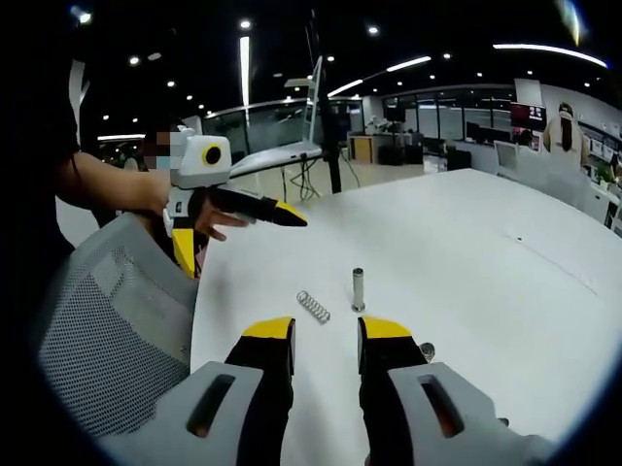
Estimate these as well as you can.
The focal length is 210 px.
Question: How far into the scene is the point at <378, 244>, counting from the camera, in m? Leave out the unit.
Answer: 0.36

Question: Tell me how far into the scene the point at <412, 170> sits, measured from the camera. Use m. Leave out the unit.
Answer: 4.27

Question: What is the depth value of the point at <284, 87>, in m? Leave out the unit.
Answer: 4.59

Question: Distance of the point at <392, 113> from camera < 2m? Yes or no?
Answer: No.

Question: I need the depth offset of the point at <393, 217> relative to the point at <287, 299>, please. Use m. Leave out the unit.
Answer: 0.19

